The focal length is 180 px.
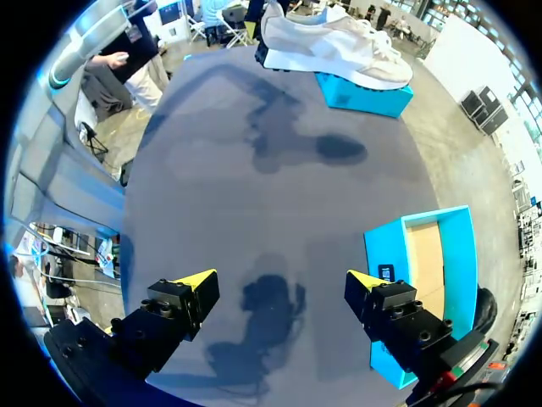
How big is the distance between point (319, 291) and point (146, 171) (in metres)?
0.555

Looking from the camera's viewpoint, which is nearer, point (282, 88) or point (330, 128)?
point (330, 128)

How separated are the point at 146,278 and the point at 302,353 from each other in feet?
1.327

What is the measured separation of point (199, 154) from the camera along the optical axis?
0.422 m

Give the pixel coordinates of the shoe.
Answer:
[330, 42]

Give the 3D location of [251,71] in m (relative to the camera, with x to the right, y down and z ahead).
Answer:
(-0.124, -0.547, 0.553)

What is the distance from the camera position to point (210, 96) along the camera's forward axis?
19.57 inches

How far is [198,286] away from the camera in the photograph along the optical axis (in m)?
0.084

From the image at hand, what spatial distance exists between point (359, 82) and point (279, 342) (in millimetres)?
512

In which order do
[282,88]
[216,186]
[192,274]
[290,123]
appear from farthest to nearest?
1. [282,88]
2. [290,123]
3. [216,186]
4. [192,274]

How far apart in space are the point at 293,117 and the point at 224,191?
11.51 inches

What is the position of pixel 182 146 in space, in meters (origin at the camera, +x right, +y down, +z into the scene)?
(-0.286, -0.177, 0.428)

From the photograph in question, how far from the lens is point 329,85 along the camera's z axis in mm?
466

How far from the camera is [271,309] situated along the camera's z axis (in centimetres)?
32.6

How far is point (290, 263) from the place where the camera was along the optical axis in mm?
358

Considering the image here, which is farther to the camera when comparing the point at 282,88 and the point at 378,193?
the point at 282,88

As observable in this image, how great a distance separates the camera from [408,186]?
1.434ft

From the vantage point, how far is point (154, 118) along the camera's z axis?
0.462m
